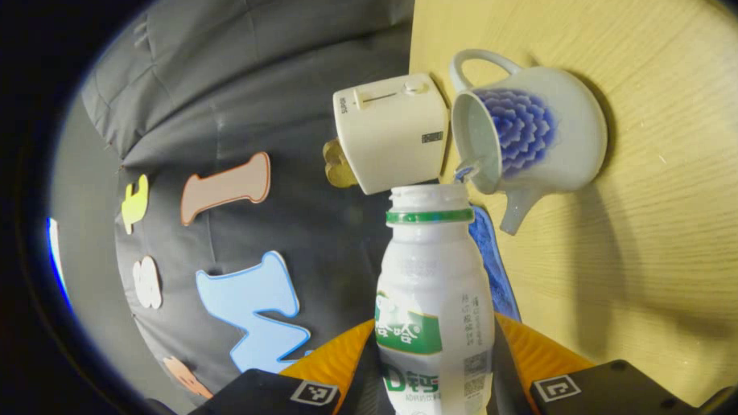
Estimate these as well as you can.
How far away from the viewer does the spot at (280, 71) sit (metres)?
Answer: approximately 0.715 metres
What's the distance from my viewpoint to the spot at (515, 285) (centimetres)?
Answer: approximately 30.1 centimetres
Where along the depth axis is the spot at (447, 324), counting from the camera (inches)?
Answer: approximately 3.6 inches
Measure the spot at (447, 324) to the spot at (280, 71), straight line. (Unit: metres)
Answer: approximately 0.902 metres
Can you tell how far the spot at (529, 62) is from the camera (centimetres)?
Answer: approximately 14.6 centimetres
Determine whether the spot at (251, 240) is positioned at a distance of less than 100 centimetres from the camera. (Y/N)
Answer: Y
